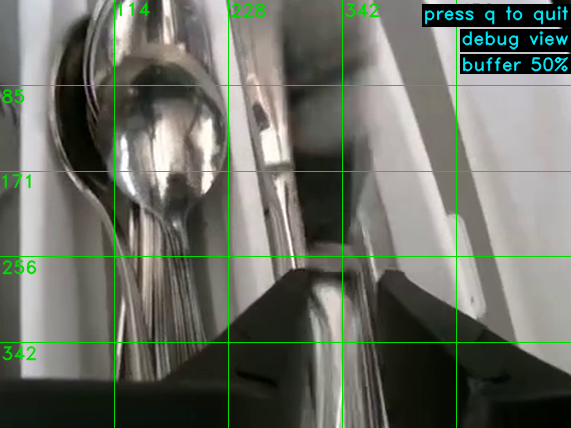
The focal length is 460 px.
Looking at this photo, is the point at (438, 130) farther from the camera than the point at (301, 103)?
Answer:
Yes.
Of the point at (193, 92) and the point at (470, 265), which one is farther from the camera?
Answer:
point at (470, 265)
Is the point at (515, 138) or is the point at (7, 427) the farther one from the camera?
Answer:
point at (515, 138)
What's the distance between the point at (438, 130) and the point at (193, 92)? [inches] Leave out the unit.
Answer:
4.2
